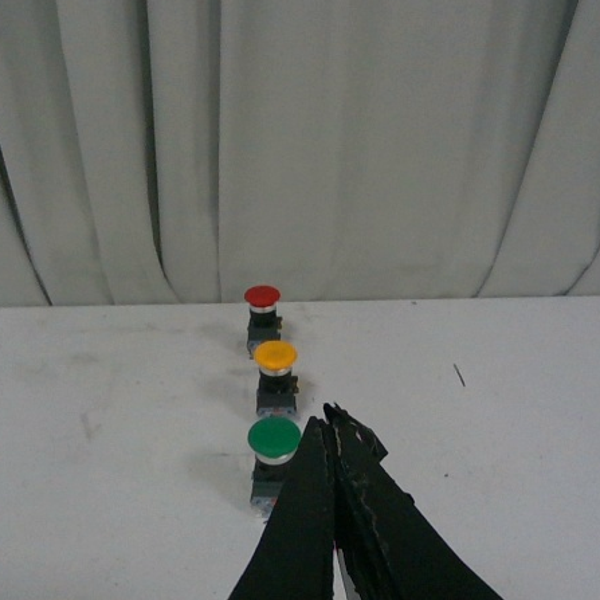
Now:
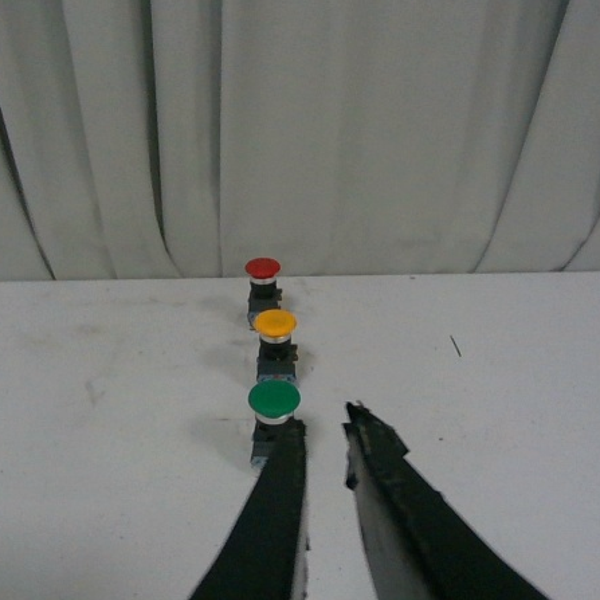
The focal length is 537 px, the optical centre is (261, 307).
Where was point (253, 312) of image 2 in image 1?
[252, 340]
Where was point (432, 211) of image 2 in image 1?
[434, 236]
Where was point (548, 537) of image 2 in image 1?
[560, 583]
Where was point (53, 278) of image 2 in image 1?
[49, 304]
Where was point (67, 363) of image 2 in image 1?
[63, 394]
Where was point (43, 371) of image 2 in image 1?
[38, 402]
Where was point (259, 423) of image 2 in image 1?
[259, 463]
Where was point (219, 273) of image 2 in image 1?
[218, 298]
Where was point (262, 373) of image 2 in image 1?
[262, 406]
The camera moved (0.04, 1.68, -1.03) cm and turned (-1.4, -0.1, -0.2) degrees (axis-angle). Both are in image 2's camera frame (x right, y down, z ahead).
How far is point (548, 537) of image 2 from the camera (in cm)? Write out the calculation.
In image 1: (560, 583)
Lens distortion: small
Without the rotation = (560, 583) rotated by (1.4, 0.1, 0.2) degrees = (557, 568)
Parallax in y = 568 - 537 = 31 px
Pixels from centre = 568 - 307 = 261 px
Depth = (focal length · move down - pixels from centre · move ahead) / parallax = (537 · 1.68 - 261 · (-1.03)) / 31 = (902.16 - (-268.83)) / 31 = 1170.99 / 31 = 37.8 cm
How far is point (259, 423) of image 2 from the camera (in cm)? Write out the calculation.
In image 1: (259, 463)
Lens distortion: small
Without the rotation = (259, 463) rotated by (1.4, 0.1, 0.2) degrees = (259, 449)
Parallax in y = 449 - 423 = 26 px
Pixels from centre = 449 - 307 = 142 px
Depth = (focal length · move down - pixels from centre · move ahead) / parallax = (537 · 1.68 - 142 · (-1.03)) / 26 = (902.16 - (-146.26)) / 26 = 1048.42 / 26 = 40.3 cm
